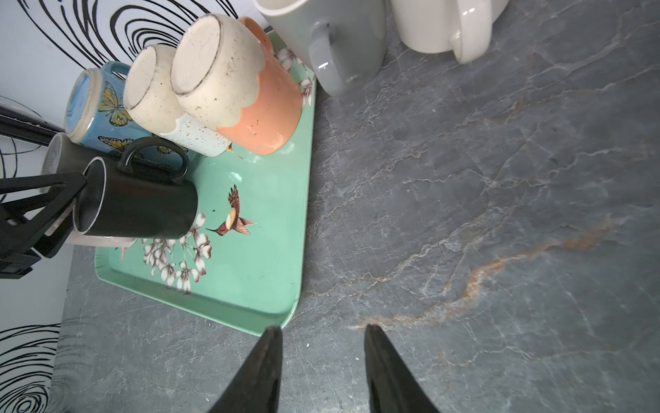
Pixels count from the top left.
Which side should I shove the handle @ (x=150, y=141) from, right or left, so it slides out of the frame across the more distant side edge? left
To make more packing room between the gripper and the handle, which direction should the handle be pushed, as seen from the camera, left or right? left
